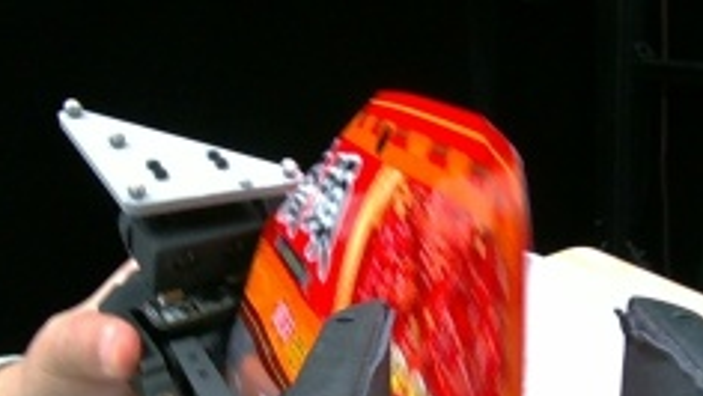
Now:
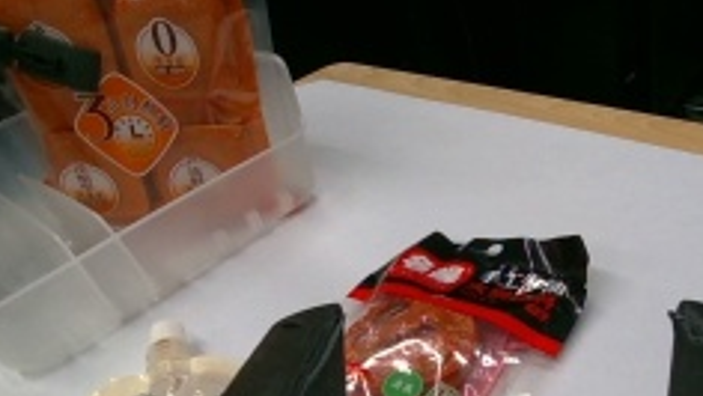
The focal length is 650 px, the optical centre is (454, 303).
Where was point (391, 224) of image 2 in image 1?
out of view
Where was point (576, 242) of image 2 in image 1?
out of view
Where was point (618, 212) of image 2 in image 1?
out of view
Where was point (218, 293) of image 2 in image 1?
out of view
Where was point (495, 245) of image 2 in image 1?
out of view
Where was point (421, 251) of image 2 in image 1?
out of view
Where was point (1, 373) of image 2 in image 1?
out of view
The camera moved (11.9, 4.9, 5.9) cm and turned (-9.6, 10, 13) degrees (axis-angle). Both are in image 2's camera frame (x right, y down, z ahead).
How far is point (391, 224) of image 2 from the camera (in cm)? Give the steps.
Match in image 1: out of view, so can't triangulate
Depth ≈ 40.3 cm
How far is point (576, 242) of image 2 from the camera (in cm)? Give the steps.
Match in image 1: out of view, so can't triangulate
Depth ≈ 30.8 cm
